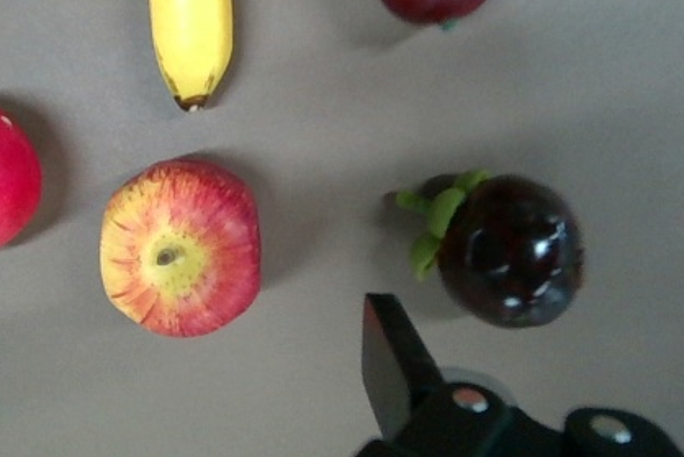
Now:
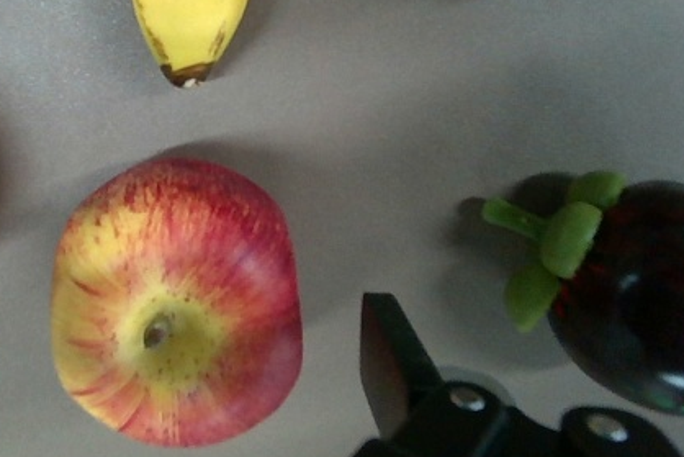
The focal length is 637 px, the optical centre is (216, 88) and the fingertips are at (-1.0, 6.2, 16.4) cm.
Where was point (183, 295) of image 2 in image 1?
[182, 233]
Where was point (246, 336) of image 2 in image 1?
[219, 259]
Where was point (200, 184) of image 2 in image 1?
[195, 168]
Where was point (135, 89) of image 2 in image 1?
[158, 115]
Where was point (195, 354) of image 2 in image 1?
[189, 273]
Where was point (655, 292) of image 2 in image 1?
[493, 243]
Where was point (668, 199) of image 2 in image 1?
[509, 184]
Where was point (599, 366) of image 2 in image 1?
[465, 297]
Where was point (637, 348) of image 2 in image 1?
[483, 280]
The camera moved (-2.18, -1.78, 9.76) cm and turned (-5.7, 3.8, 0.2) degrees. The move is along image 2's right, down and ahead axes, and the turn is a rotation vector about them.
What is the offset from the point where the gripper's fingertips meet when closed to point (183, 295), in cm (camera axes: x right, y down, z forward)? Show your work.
Same point in image 1: (182, 233)
Lens distortion: small
Corrected for the turn = (182, 233) rotated by (5.7, -3.8, -0.2) degrees = (141, 168)
Shift in y = 168 - 295 = -127 px
Pixels from centre = 168 - 88 = 80 px
Depth = (focal length * move down - pixels from centre * move ahead) / shift = (637 * (-1.78) - 80 * 9.76) / (-127) = (-1133.86 - 780.8) / (-127) = -1914.66 / (-127) = 15.1 cm
Right of the camera = (x - centre x) * depth / focal length = (183 - 216) * 15.1 / 637 = -0.8 cm
Down from the camera = (y - centre y) * depth / focal length = (295 - 88) * 15.1 / 637 = 4.9 cm
Offset = (right, down, depth) - fingertips = (-0.8, 4.9, 15.1) - (-1.0, 6.2, 16.4) = (0.2, -1.3, -1.3) cm
Between the fingers? maybe
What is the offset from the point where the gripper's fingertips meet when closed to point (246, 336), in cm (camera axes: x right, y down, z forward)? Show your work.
Same point in image 1: (219, 259)
Lens distortion: small
Corrected for the turn = (219, 259) rotated by (5.7, -3.8, -0.2) degrees = (178, 193)
Shift in y = 193 - 336 = -143 px
Pixels from centre = 193 - 88 = 105 px
Depth = (focal length * move down - pixels from centre * move ahead) / shift = (637 * (-1.78) - 105 * 9.76) / (-143) = (-1133.86 - 1024.8) / (-143) = -2158.66 / (-143) = 15.1 cm
Right of the camera = (x - centre x) * depth / focal length = (246 - 216) * 15.1 / 637 = 0.7 cm
Down from the camera = (y - centre y) * depth / focal length = (336 - 88) * 15.1 / 637 = 5.9 cm
Offset = (right, down, depth) - fingertips = (0.7, 5.9, 15.1) - (-1.0, 6.2, 16.4) = (1.7, -0.3, -1.3) cm
Between the fingers? yes
